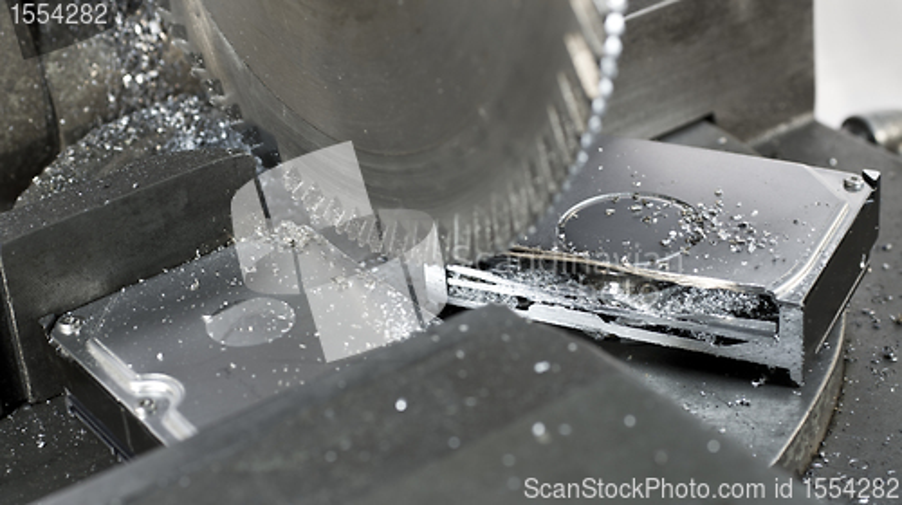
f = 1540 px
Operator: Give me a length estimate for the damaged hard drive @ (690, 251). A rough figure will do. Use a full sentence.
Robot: The true length of the damaged hard drive @ (690, 251), not its pixel size, is 105 mm.
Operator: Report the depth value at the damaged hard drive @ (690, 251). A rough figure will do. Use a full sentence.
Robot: Looking through the camera, the damaged hard drive @ (690, 251) is about 378 mm away.
